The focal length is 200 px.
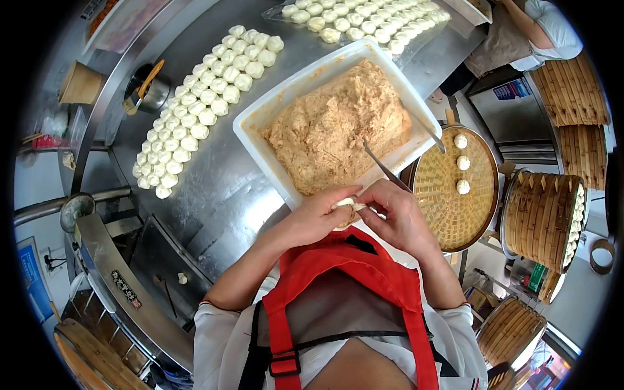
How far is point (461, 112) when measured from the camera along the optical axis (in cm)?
120.4

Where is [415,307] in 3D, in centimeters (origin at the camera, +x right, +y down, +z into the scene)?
(12.7, 14.5, 20.9)

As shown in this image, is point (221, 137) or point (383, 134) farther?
point (221, 137)

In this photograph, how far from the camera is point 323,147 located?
1.203 ft

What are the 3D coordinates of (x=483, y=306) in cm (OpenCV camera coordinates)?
(139.1, 92.2, 103.5)

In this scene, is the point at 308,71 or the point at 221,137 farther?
the point at 221,137

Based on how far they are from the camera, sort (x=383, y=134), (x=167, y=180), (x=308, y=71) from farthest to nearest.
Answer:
(x=167, y=180), (x=383, y=134), (x=308, y=71)

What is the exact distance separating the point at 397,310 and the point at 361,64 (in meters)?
0.46

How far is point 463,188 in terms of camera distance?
1.980ft

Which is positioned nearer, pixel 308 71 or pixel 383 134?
pixel 308 71

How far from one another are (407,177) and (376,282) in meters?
0.48

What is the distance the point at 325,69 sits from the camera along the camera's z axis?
1.168ft

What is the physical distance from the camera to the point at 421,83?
0.44 m

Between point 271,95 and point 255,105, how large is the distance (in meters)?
0.04

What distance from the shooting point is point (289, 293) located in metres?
0.24

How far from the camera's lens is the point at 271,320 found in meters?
0.21

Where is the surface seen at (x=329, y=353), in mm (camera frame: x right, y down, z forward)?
(11, 159, 156)

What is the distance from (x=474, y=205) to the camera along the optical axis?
665 millimetres

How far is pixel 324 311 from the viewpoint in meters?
0.22

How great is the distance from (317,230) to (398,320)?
0.519 feet

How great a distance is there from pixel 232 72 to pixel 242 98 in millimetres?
82

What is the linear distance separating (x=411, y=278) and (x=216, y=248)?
0.49 meters

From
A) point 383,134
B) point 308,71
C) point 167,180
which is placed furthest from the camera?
point 167,180
